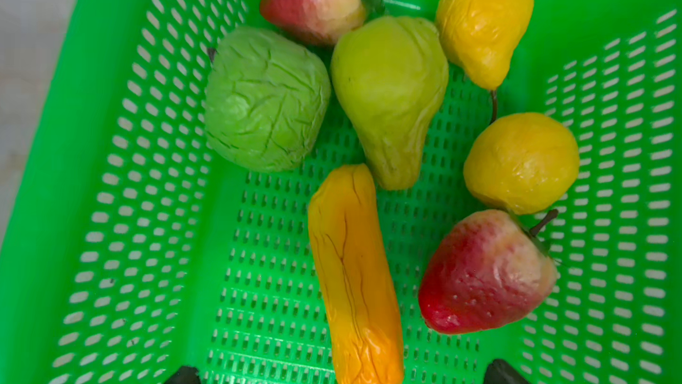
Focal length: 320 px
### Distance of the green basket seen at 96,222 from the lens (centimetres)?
12.4 centimetres.

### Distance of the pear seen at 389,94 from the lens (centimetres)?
15.7 centimetres.

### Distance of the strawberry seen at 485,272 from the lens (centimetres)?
16.3 centimetres.

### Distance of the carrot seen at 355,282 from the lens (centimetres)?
16.5 centimetres.

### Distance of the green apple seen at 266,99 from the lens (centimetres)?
14.4 centimetres.

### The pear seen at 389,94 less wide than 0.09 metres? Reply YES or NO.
YES.

